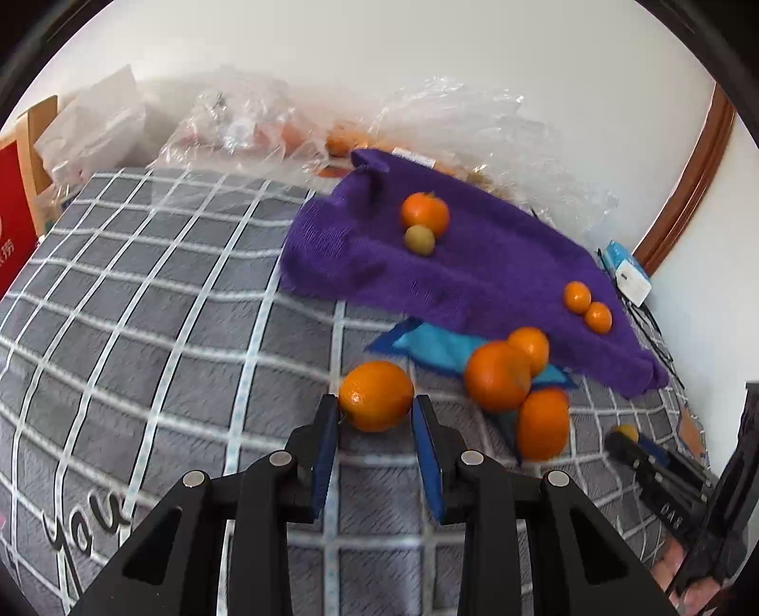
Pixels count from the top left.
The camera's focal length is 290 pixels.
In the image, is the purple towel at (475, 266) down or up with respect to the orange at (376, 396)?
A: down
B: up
B
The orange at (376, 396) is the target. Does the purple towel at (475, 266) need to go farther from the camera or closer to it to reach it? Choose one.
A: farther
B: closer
B
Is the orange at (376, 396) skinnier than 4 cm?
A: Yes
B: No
A
